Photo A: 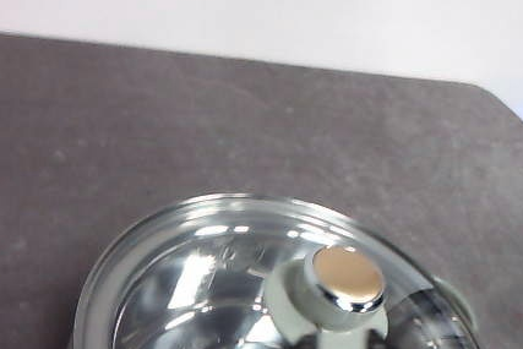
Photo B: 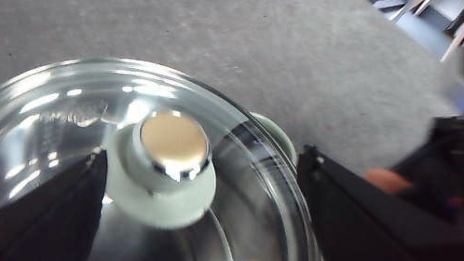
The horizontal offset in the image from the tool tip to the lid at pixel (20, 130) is 0.13 m to the left.
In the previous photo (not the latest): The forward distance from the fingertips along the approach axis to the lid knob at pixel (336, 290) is 0.13 m.
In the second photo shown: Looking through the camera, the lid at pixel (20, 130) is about 0.30 m away.
